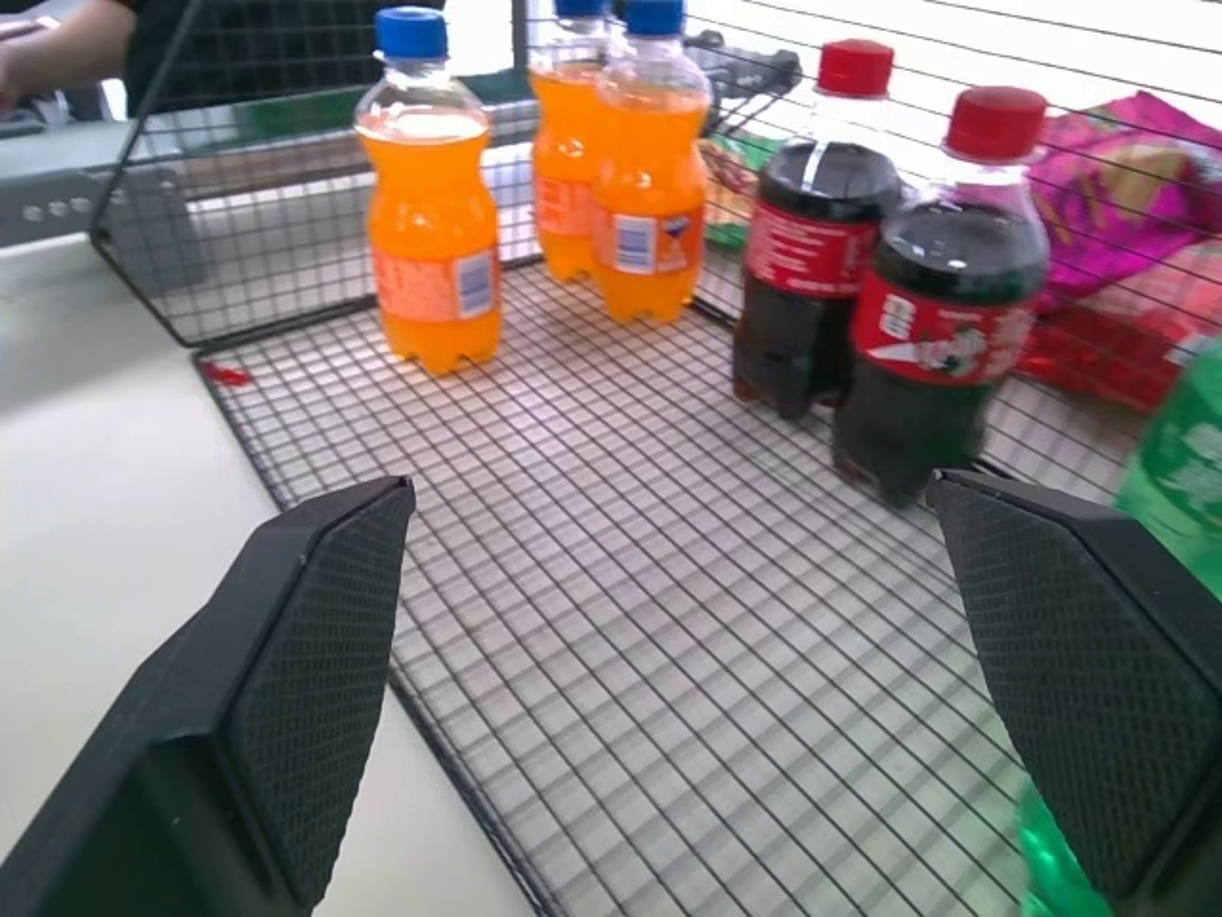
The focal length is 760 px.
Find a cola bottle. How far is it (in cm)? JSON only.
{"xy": [829, 186], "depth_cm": 29.7}
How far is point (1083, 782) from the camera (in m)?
0.072
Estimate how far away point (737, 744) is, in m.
0.235
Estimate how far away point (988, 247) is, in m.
0.253
